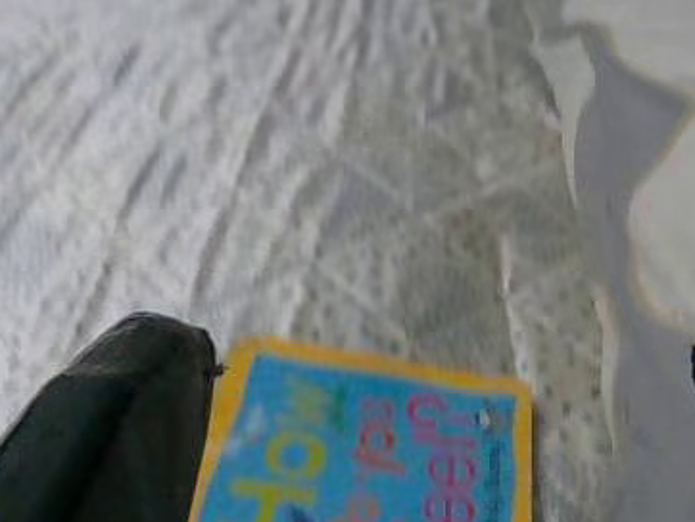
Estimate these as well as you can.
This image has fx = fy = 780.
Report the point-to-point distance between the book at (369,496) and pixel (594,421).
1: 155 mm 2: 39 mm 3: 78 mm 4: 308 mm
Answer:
1
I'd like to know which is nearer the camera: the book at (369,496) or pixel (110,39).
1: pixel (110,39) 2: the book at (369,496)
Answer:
2
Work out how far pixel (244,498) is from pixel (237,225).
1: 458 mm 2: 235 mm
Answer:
2
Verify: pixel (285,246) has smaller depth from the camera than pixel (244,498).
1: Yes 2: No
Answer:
2
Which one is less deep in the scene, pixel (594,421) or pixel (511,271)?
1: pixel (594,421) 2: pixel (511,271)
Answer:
1
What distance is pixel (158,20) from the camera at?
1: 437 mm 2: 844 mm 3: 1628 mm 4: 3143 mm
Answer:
2
